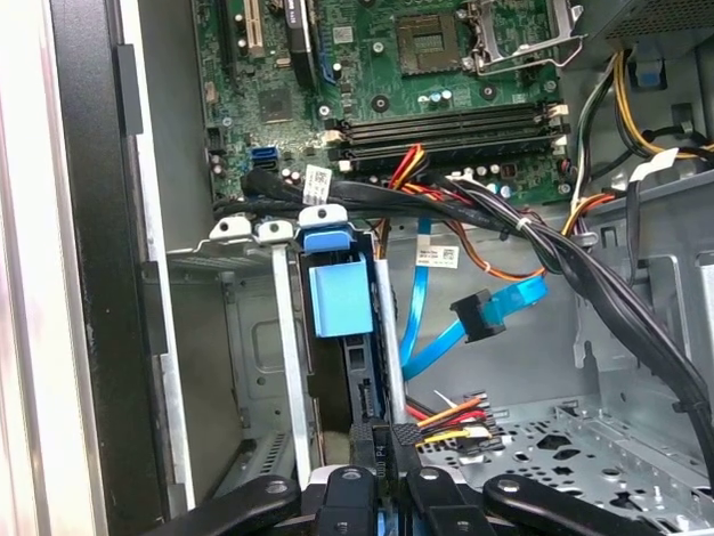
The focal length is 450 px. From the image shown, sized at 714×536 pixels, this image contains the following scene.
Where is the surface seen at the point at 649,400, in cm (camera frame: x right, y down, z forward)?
(17.2, 7.8, 26.4)

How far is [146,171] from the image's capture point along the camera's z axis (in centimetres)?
15.7

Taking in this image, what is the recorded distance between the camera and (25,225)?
1.059 ft

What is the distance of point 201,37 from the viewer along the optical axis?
0.312m

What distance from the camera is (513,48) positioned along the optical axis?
31.3 cm

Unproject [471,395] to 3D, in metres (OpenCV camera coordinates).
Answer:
(0.082, 0.091, 0.323)

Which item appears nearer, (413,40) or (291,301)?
(291,301)

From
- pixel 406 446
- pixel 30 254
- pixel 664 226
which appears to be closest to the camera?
pixel 406 446

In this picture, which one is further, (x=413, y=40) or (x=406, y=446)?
(x=413, y=40)

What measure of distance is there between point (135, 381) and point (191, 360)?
0.287 feet

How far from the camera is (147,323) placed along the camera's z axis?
0.500ft

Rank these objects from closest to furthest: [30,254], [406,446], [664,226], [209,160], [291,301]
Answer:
1. [406,446]
2. [291,301]
3. [664,226]
4. [209,160]
5. [30,254]

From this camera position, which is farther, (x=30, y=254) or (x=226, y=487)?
(x=30, y=254)

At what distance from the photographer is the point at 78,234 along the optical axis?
0.149m

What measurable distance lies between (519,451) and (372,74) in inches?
10.35

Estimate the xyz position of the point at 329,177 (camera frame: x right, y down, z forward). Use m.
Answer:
(-0.014, -0.046, 0.231)

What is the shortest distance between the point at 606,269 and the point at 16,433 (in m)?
0.400

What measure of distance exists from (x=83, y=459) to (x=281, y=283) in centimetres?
26.0

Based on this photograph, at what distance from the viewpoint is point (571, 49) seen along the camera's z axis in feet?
0.970

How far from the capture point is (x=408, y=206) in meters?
0.244

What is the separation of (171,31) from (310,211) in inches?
6.64

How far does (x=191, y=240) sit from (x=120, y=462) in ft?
0.382

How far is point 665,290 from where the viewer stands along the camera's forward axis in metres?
0.296
